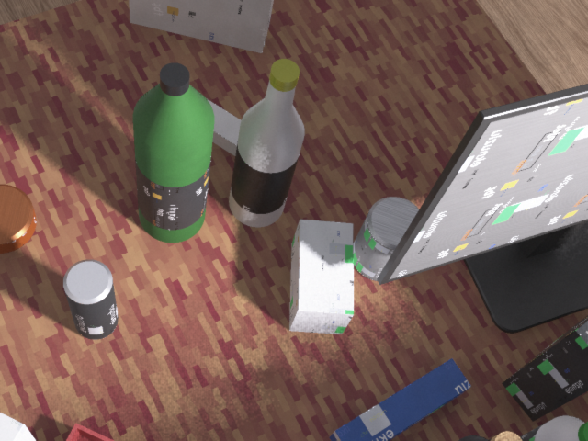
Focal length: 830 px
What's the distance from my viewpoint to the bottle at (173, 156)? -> The camera is 88.5 cm from the bottle at (173, 156).
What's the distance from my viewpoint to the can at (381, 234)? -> The camera is 100.9 cm from the can at (381, 234).
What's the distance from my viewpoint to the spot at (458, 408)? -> The camera is 104.1 cm from the spot at (458, 408).
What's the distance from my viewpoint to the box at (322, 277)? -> The camera is 100.9 cm from the box at (322, 277).
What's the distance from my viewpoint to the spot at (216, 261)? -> The camera is 108.2 cm from the spot at (216, 261).
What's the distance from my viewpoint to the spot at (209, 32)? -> The camera is 121.8 cm from the spot at (209, 32).
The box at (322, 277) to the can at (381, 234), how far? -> 8.9 cm
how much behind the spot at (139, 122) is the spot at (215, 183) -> Around 25.5 cm, I think.
